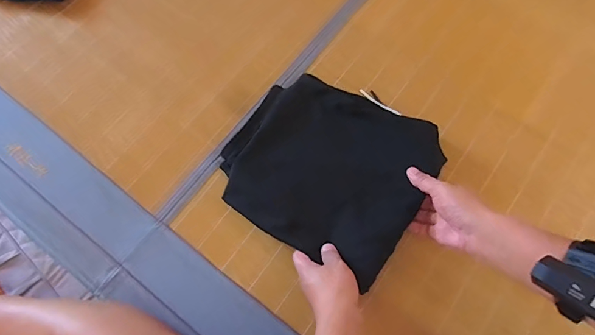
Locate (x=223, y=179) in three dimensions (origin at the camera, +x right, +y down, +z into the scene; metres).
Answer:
(-0.119, 0.019, 0.637)

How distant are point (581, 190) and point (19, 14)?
1.05 m

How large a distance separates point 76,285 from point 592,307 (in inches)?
25.36

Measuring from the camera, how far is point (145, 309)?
57.5 centimetres

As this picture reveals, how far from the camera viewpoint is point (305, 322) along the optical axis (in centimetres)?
56.8

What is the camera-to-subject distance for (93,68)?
72.4 cm

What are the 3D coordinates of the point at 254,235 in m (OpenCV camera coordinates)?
(-0.067, 0.104, 0.612)

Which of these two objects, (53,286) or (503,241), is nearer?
(503,241)

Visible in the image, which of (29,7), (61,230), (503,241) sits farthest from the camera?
(29,7)

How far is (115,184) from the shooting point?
0.64 m

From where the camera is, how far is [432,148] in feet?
2.08

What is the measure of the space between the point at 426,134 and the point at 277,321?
36.5cm

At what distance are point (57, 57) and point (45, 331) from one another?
490 mm

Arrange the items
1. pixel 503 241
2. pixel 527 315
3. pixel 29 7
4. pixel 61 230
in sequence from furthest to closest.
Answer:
pixel 29 7 > pixel 61 230 > pixel 527 315 > pixel 503 241

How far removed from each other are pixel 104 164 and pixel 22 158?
5.35 inches

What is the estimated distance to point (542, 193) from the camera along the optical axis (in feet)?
2.03

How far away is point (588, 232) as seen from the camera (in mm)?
611

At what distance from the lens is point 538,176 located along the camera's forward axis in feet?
2.06

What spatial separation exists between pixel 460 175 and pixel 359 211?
0.18m

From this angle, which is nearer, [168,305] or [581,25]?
[168,305]

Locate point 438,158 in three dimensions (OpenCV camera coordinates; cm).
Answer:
(22.5, -1.4, 63.2)

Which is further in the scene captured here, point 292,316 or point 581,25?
point 581,25

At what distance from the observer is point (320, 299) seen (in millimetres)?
462
